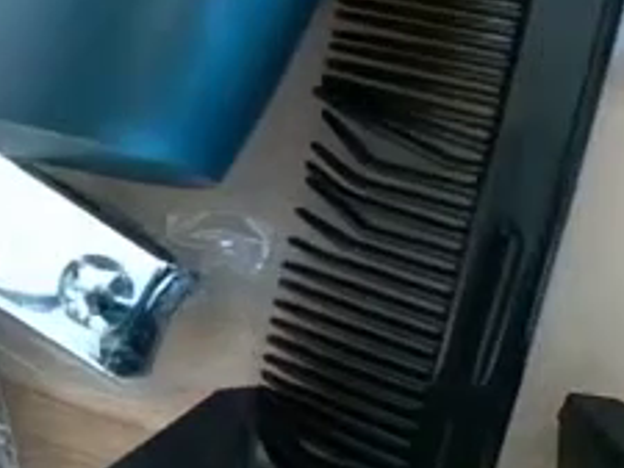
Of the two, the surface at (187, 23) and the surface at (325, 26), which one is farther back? surface at (325, 26)
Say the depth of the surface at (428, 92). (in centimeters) 9.6
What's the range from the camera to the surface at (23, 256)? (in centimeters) 9.8
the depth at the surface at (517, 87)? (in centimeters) 9.3
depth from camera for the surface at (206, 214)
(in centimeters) 11.0
